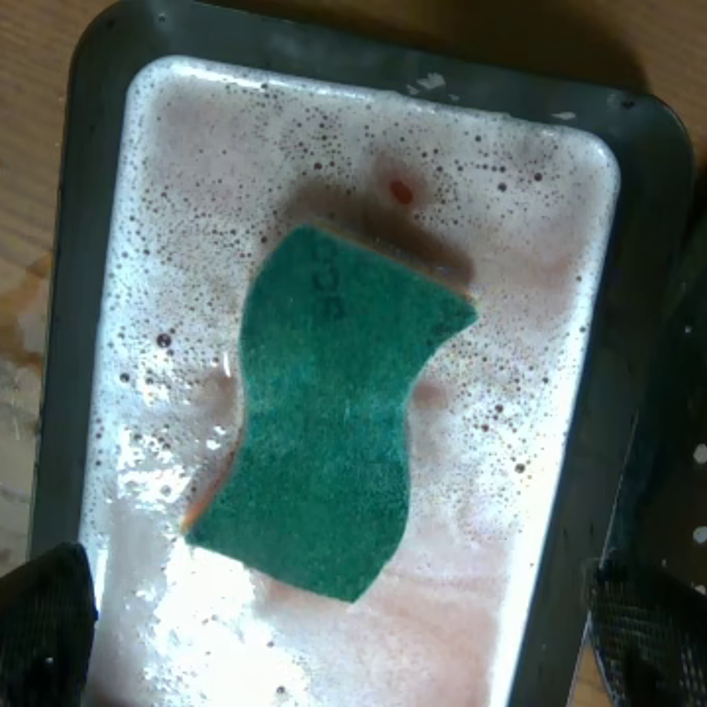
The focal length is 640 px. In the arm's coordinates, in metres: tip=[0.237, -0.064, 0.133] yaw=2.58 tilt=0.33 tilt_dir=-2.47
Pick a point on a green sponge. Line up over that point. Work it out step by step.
Green sponge: pixel (330, 415)
Spot straight below the gripper: (300, 404)
Gap right in the image ≈ 0.010 m
Gap up in the image ≈ -0.004 m
Image right, in the arm's axes = (cos(yaw), sin(yaw)) = (cos(2.58), sin(2.58)) = (-0.846, 0.533)
Image up, in the arm's axes = (-sin(yaw), cos(yaw)) = (-0.533, -0.846)
Move = gap right · image right + gap up · image up = 0.010 · (-0.846, 0.533) + (-0.004) · (-0.533, -0.846) = (-0.006, 0.009) m
Goal = tip + move = (0.237, -0.064) + (-0.006, 0.009) = (0.231, -0.055) m
Distance to move = √((-0.006)² + 0.009²) = 0.011 m
Lined up already (within 0.02 m)? 0.011 < 0.02, so yes
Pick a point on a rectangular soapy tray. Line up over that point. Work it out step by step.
Rectangular soapy tray: pixel (87, 354)
Spot straight below the gripper: (300, 404)
Gap right in the image ≈ -0.071 m
Gap up in the image ≈ 0.014 m
Image right, in the arm's axes = (cos(yaw), sin(yaw)) = (cos(2.58), sin(2.58)) = (-0.846, 0.533)
Image up, in the arm's axes = (-sin(yaw), cos(yaw)) = (-0.533, -0.846)
Move = gap right · image right + gap up · image up = -0.071 · (-0.846, 0.533) + 0.014 · (-0.533, -0.846) = (0.053, -0.050) m
Goal = tip + move = (0.237, -0.064) + (0.053, -0.050) = (0.290, -0.114) m
Distance to move = √(0.053² + (-0.050)²) = 0.073 m
Lined up already (within 0.02 m)? 0.073 ≥ 0.02, so no
